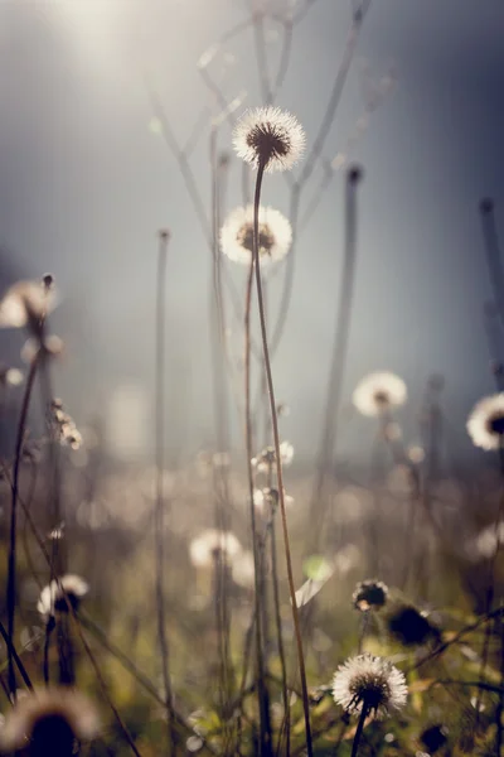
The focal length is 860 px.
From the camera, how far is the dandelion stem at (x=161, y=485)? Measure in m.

0.502 m

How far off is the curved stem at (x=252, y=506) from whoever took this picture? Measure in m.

0.368 m

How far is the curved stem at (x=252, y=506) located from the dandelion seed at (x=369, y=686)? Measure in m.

0.094 m

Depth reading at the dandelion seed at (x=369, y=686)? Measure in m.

0.373 m

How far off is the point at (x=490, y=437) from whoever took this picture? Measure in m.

0.537 m

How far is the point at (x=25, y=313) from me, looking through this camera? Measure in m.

0.455 m

